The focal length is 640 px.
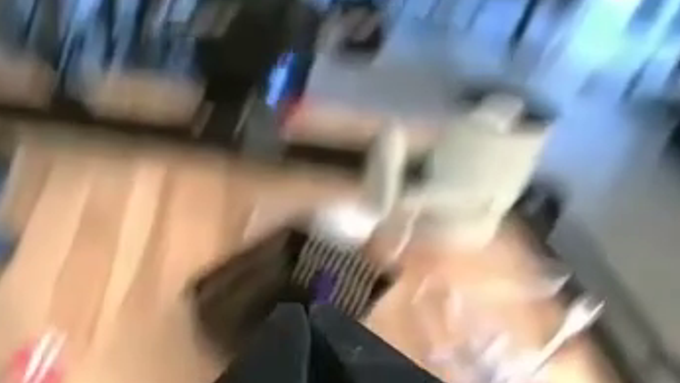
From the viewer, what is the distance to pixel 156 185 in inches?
26.40

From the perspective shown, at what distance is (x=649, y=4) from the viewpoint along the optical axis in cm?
447.1

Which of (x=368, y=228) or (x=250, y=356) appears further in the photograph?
(x=368, y=228)

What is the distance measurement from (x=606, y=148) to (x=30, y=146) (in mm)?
3239

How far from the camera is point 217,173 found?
0.72 m

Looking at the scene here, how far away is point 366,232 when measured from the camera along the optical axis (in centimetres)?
66.2

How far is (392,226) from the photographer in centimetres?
68.8

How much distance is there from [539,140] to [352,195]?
20.5 centimetres

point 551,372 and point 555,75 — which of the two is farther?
point 555,75

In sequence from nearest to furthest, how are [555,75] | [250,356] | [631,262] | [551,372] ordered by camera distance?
[250,356] < [551,372] < [631,262] < [555,75]

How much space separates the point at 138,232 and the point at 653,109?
415.3cm

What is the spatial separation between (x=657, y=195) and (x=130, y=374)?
3104mm

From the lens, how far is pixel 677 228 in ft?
9.40

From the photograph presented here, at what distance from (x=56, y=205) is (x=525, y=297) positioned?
0.47 metres

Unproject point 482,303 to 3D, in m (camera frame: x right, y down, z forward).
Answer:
(0.133, 0.107, 0.623)

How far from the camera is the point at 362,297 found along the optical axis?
1.787ft

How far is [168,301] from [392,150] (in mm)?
277

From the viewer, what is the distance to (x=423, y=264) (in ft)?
2.15

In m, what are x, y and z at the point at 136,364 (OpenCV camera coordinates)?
(-0.153, 0.130, 0.458)

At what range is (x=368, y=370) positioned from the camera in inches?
3.10

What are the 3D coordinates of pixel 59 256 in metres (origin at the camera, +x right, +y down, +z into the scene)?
(-0.249, 0.057, 0.538)

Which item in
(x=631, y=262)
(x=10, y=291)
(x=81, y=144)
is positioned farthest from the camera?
(x=631, y=262)

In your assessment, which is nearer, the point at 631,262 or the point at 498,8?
the point at 631,262
